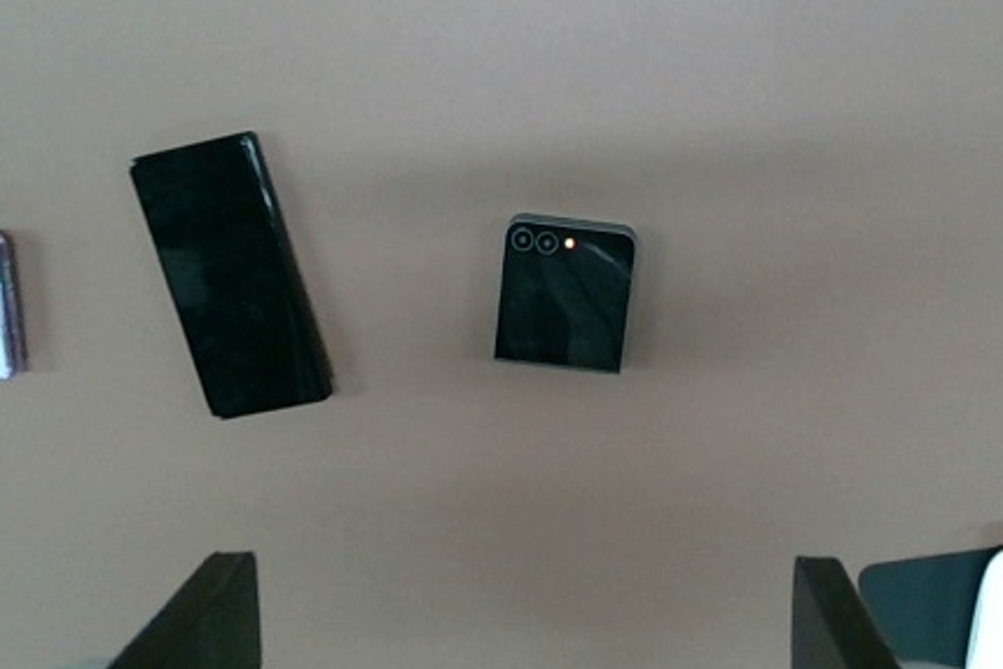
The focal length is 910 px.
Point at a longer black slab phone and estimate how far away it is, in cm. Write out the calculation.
Location: (211, 207)
Opposite edges: (191, 146), (273, 407)
Apparent size = √((273 − 191)² + (407 − 146)²) = 274 px
True size ≈ 15.7 cm
Depth = focal length × true size / apparent size = 910 × 15.7 / 274 = 52.1 cm
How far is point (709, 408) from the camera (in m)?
0.532
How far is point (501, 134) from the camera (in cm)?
49.3
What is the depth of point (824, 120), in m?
0.486
